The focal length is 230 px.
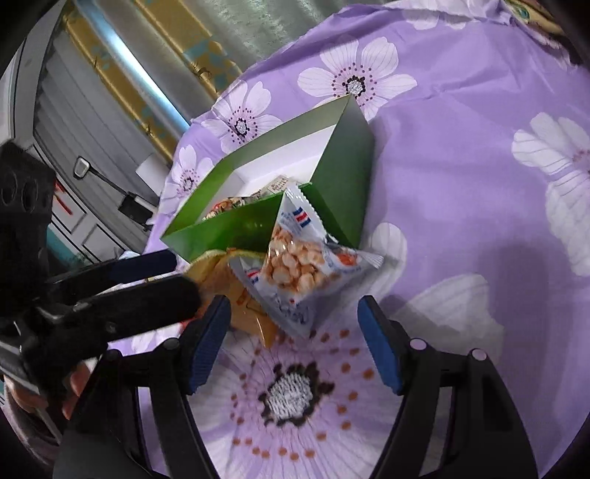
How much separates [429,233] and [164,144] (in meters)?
1.389

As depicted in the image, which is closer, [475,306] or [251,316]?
[475,306]

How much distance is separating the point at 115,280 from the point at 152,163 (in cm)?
122.0

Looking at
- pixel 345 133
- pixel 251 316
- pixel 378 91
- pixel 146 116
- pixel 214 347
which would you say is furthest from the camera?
pixel 146 116

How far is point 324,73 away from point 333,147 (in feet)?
1.155

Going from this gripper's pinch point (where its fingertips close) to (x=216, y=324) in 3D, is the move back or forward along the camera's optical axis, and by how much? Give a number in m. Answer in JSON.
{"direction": "back", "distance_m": 0.035}

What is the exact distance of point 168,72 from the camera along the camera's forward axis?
0.746 metres

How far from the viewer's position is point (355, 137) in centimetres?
20.1

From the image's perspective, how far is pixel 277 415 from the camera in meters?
0.111

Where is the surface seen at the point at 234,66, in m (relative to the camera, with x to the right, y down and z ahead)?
(-0.279, -0.787, 0.768)

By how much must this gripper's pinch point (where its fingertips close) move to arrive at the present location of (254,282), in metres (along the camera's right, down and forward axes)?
(-0.027, -0.011, 0.006)

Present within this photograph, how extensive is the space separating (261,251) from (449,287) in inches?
6.31

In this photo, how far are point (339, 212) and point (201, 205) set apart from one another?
10.92 inches

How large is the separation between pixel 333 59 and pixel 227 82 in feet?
2.218

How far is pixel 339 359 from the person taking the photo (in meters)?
0.119

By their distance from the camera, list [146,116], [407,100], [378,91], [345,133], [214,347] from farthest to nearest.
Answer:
[146,116] → [378,91] → [407,100] → [345,133] → [214,347]

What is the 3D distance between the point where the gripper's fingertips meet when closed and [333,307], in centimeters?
3.2

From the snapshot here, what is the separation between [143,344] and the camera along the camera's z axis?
26.4 centimetres

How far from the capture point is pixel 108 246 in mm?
1849

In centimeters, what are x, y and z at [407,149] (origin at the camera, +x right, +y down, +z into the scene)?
(11.8, -9.7, 20.5)

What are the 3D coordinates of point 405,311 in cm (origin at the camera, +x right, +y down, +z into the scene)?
(6.4, 4.1, 11.7)

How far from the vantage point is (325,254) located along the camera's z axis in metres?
0.118

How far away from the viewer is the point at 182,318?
73 mm

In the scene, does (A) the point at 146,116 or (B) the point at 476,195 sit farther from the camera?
(A) the point at 146,116

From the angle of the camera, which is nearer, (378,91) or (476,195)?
(476,195)

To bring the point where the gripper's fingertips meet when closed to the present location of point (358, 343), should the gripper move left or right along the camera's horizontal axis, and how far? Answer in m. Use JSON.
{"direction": "right", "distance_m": 0.036}

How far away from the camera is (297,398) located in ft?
0.375
